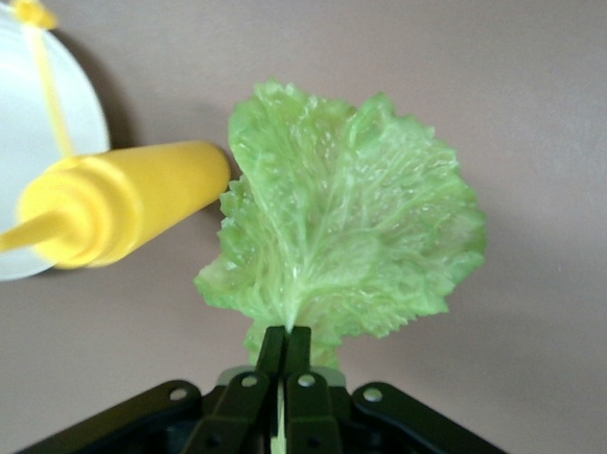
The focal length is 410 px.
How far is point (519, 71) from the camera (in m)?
0.271
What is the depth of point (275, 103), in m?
0.162
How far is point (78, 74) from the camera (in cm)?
26.6
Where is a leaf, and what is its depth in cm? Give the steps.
Pixel: (345, 235)
Endpoints: (223, 214), (484, 250)
Size in pixels = sqrt((484 - 223)^2 + (250 - 214)^2) = 263 px
Real size ≈ 10.8 cm
Distance = focal length * real size / size in pixels = 410 * 10.8 / 263 = 16.8 cm
